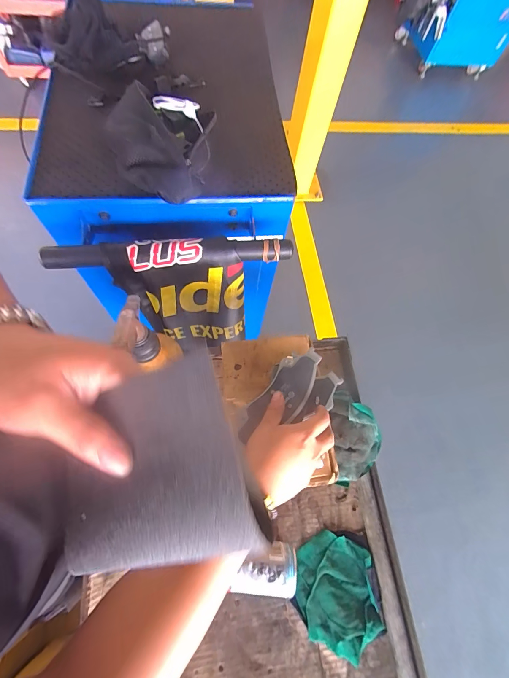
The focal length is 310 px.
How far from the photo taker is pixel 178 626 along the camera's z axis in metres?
0.264

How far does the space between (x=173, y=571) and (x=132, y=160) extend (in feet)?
1.788

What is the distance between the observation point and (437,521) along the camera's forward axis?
1.316 metres

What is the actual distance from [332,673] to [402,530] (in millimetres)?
1043

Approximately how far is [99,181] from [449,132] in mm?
2396

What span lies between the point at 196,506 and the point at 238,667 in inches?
18.01

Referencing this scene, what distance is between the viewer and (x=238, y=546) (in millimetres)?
159

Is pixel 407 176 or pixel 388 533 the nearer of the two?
pixel 388 533

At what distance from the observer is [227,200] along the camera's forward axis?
1.807 ft

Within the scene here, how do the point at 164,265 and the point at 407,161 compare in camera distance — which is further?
the point at 407,161

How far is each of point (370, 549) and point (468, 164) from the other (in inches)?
98.68

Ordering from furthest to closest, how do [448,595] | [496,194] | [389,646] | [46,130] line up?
1. [496,194]
2. [448,595]
3. [46,130]
4. [389,646]

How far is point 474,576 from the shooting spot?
47.29 inches

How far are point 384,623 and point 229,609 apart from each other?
0.228 metres

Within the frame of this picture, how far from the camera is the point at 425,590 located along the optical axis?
1.178 m

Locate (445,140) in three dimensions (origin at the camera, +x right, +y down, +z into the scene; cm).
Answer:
(124.4, -129.8, 204.3)

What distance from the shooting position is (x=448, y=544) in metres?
1.260

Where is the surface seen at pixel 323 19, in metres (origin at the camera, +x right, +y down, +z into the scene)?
(0.290, -1.357, 1.325)

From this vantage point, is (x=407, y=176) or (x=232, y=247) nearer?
(x=232, y=247)

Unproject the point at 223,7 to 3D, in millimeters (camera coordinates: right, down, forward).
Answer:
(-76, -814, 765)

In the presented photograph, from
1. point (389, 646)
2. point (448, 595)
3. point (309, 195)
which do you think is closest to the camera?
point (389, 646)

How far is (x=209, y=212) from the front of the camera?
577mm

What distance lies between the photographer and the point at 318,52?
4.738 ft
